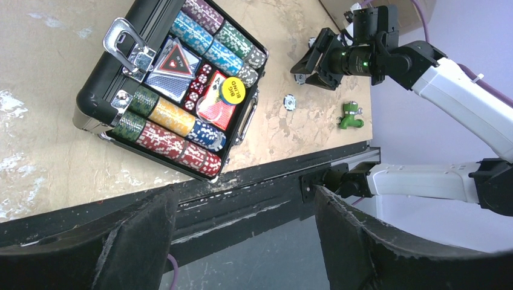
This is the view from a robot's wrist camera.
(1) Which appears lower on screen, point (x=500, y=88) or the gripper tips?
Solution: In the image, the gripper tips appear lower than point (x=500, y=88).
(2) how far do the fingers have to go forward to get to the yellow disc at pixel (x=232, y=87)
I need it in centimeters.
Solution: 32.5 centimeters or so.
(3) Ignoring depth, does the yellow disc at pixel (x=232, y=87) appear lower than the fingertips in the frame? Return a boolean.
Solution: False.
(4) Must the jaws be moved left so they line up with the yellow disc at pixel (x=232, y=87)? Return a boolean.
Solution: True
